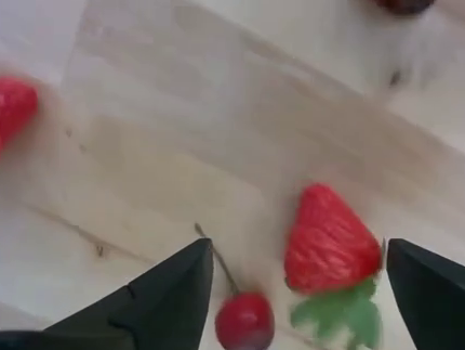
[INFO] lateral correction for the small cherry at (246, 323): left
